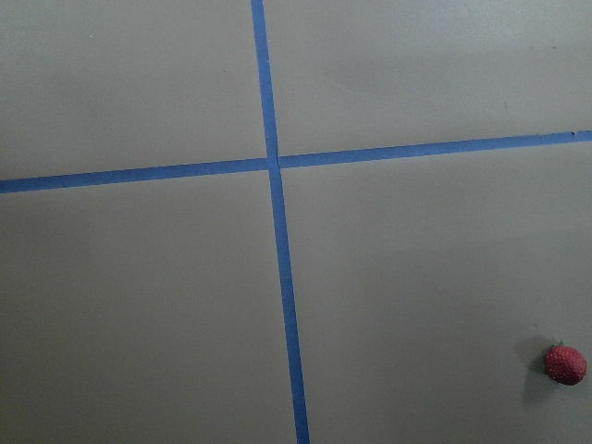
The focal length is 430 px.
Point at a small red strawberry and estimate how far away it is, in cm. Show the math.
Position in the image: (564, 361)
Edges: (556, 381), (573, 348)
Size in the image = sqrt((573 - 556)**2 + (381 - 348)**2) = 37 px
Actual size ~ 3.0 cm
Distance = focal length * actual size / size in the image = 430 * 3.0 / 37 = 34.9 cm
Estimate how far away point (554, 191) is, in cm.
36.9
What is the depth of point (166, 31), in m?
0.344
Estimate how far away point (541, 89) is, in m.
0.373
